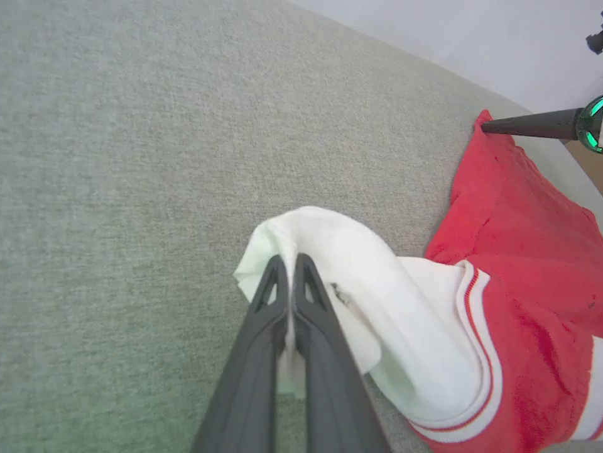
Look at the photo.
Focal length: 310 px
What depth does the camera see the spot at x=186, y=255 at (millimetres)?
That's 119 mm.

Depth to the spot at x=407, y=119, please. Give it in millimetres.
The depth is 248 mm.

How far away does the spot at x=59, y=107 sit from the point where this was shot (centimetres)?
Somewhere near 12.4 cm.

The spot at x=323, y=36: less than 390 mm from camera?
yes

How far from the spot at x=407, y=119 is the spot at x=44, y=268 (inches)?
About 9.7 in, straight-line.

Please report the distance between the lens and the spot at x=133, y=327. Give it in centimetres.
About 10.2 cm.

